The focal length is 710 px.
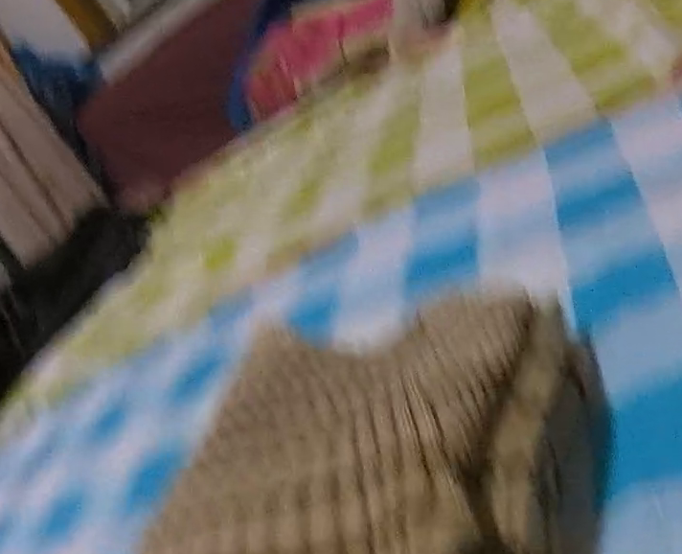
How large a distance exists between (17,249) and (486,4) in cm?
193.0

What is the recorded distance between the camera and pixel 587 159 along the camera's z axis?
0.481 metres

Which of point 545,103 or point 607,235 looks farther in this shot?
point 545,103

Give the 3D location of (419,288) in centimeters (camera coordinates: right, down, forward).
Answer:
(5.0, 0.7, 46.0)

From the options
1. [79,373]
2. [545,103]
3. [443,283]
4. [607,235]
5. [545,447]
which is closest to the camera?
[545,447]

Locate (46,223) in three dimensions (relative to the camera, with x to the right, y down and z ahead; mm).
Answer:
(-1039, -219, 2388)

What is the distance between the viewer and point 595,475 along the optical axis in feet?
0.784

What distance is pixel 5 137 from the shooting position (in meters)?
2.310

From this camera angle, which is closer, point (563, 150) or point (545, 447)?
point (545, 447)

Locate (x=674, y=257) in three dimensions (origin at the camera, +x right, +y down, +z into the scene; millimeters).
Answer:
(163, -14, 326)

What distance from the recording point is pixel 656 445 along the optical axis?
234mm

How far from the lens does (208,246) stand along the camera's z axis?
0.870 metres

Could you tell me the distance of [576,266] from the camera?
38.0 centimetres

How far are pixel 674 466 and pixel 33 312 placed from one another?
1064 millimetres

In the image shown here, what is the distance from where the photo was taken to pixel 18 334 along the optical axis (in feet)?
3.445

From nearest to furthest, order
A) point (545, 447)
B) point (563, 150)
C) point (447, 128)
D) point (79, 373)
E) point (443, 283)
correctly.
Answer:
point (545, 447) → point (443, 283) → point (563, 150) → point (447, 128) → point (79, 373)

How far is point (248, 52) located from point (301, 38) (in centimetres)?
27.8

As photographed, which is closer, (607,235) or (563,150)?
(607,235)

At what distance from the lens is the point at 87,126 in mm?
2415

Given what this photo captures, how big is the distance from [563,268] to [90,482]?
389 millimetres

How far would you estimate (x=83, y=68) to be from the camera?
7.906ft

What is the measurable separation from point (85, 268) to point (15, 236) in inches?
60.54

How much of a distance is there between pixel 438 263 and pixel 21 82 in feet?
7.691
